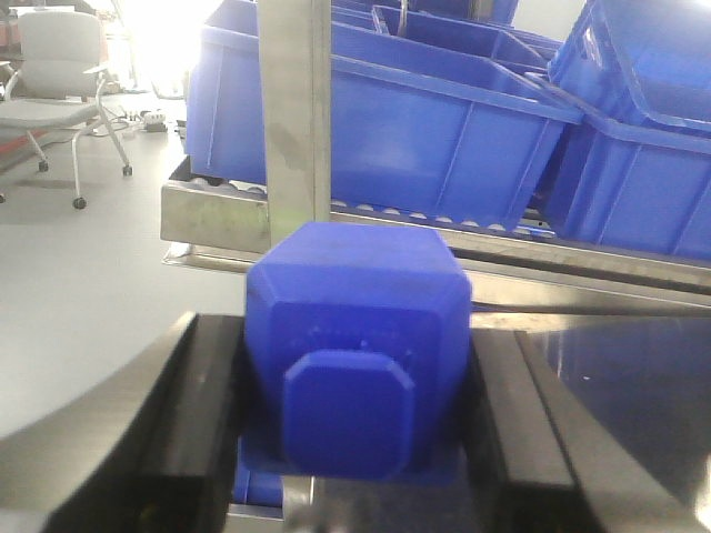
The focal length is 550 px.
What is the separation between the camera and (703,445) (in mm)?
462

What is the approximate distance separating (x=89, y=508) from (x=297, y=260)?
5.4cm

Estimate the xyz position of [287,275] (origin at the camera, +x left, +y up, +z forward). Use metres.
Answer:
(0.010, -0.006, 0.098)

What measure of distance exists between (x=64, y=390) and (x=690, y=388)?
1477mm

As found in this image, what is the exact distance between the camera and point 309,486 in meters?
0.381

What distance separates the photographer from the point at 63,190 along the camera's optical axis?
270.2 centimetres

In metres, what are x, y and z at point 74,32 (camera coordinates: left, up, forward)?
(1.264, 0.986, 2.626)

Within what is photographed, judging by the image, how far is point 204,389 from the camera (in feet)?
0.296

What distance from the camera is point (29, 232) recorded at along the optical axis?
2306mm

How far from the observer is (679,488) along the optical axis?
41.9 centimetres

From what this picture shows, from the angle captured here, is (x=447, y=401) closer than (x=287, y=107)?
Yes

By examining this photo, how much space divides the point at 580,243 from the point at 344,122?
31.7cm

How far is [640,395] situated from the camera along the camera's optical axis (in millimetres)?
513

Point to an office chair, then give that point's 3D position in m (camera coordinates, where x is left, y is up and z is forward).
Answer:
(61,78), at (1.331, 0.773, 2.633)

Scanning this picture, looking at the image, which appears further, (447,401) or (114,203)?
(114,203)

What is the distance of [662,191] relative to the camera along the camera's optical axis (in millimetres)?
648

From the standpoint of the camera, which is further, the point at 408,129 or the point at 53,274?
the point at 53,274
